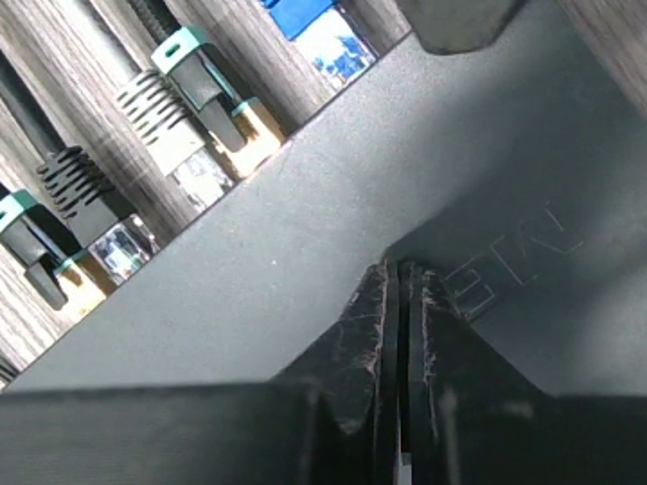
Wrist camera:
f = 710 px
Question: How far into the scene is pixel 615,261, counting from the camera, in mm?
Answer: From where the picture was taken, pixel 615,261 is about 138 mm away.

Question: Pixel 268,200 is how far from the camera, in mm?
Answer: Along the camera's viewing axis, pixel 268,200 is 153 mm out.

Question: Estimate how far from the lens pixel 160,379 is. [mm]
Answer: The z-distance from the camera to pixel 160,379 is 173 mm.

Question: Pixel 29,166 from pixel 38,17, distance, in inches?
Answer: Straight-line distance, pixel 29,166 to pixel 38,17: 1.5 in.

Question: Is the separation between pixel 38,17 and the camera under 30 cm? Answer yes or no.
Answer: Yes

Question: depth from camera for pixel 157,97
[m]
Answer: The distance between the lens and pixel 157,97 is 0.162 m.

